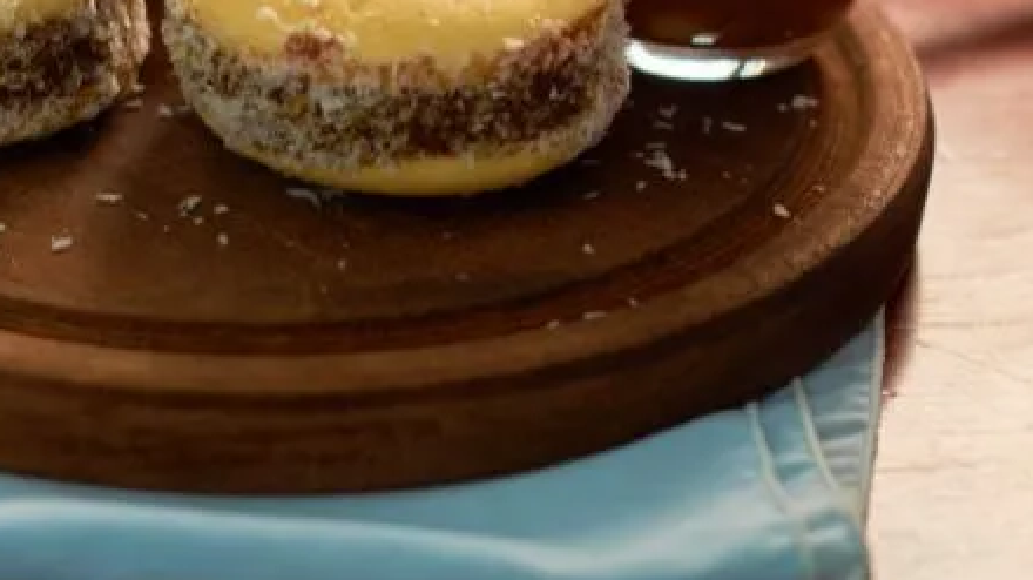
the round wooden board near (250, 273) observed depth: 46.8 cm
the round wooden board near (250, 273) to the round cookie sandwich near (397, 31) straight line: 4.0 cm
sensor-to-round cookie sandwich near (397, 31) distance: 47.5 cm
